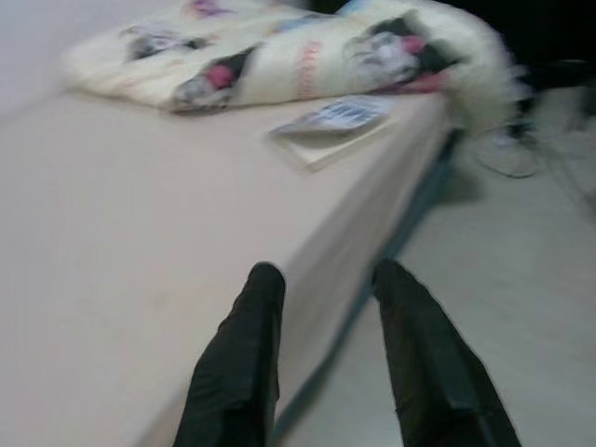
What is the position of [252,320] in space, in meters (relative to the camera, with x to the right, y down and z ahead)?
(-0.010, 0.020, 0.077)

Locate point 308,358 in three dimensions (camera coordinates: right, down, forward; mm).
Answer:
(14, 241, 677)

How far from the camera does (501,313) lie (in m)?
0.908

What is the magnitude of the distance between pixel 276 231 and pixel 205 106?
383mm

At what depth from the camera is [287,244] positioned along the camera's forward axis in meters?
0.563

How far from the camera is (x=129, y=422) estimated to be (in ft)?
1.357

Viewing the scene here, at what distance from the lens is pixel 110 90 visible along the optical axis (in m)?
0.897

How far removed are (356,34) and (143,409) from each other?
74.9cm

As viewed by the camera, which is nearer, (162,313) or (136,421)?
(136,421)

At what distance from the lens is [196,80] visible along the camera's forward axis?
2.536 ft

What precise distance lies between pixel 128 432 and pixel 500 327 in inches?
31.74

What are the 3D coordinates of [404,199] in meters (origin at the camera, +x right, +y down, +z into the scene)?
(0.220, -0.049, 0.809)

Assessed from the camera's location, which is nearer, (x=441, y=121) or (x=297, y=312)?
(x=297, y=312)

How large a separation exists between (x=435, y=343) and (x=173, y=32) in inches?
45.80

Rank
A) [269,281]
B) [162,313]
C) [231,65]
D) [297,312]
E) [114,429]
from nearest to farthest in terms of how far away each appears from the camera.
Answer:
[269,281], [114,429], [162,313], [297,312], [231,65]

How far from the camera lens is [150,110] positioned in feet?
2.806

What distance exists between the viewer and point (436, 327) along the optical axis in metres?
0.075

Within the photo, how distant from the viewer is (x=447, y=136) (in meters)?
0.978

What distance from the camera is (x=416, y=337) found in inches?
2.93

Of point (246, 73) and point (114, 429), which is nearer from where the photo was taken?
point (114, 429)

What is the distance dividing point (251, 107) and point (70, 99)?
18.78 inches

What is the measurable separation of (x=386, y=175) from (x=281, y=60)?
321mm

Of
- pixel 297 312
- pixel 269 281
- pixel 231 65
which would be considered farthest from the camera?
pixel 231 65
